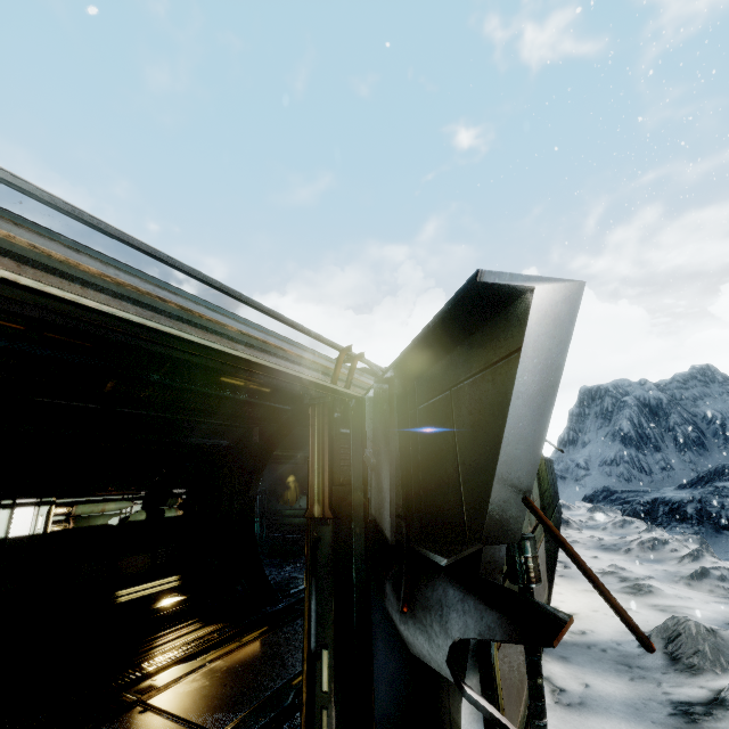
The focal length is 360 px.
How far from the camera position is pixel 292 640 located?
636 centimetres

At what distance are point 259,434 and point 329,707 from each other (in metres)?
9.06

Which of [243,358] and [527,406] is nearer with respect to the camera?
[527,406]

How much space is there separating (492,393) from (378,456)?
71 cm

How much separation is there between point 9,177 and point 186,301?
2.97 ft

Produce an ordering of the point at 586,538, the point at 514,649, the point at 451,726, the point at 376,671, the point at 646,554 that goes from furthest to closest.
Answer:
1. the point at 586,538
2. the point at 646,554
3. the point at 514,649
4. the point at 376,671
5. the point at 451,726

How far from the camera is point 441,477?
1375mm

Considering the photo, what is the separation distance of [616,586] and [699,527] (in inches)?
423

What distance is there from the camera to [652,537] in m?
11.3

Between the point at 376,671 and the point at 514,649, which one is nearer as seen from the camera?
the point at 376,671

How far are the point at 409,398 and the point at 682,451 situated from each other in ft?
119

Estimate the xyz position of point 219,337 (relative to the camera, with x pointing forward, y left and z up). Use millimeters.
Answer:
(1502, 598, 110)

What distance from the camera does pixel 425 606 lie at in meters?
1.20

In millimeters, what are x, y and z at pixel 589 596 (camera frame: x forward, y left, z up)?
(7402, -4569, -4707)

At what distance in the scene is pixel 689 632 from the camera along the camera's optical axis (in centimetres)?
469

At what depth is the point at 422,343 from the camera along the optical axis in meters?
1.20

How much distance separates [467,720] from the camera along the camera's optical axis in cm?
125

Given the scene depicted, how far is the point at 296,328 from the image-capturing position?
3.41m

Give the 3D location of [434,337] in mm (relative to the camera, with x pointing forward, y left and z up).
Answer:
(1155, -222, 85)

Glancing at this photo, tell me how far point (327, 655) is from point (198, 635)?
22.1 feet

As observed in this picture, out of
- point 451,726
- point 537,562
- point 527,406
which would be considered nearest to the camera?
point 527,406

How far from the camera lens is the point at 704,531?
1452 cm

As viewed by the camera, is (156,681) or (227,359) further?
(156,681)
